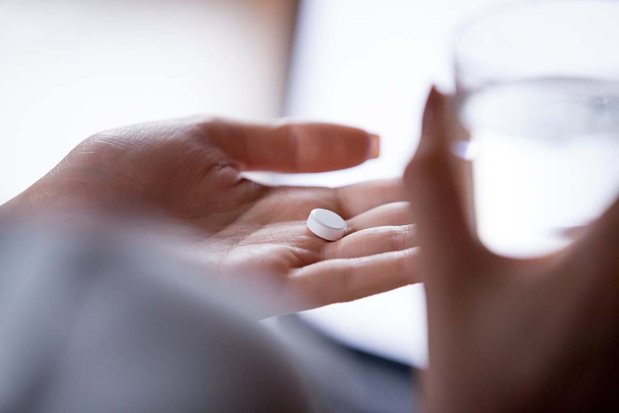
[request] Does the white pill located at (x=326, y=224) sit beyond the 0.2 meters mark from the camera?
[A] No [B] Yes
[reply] B
